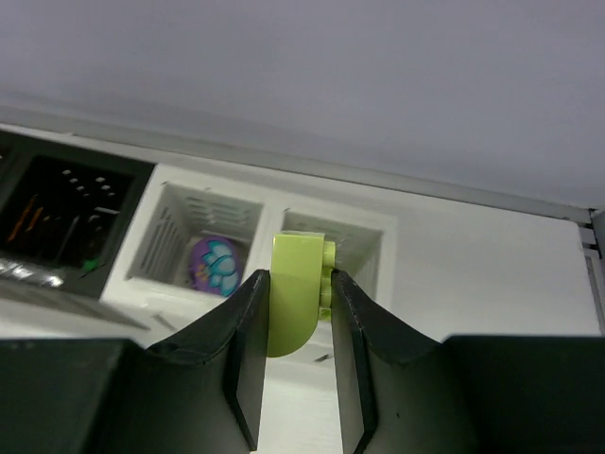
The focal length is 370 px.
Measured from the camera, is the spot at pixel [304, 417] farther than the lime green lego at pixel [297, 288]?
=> Yes
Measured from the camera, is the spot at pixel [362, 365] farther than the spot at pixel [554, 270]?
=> No
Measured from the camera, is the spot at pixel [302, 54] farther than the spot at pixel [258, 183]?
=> No
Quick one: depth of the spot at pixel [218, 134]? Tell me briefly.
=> Around 45 cm.
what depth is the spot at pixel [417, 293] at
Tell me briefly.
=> About 40 cm from the camera.
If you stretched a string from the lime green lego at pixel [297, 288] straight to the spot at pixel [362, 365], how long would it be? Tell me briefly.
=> approx 8 cm
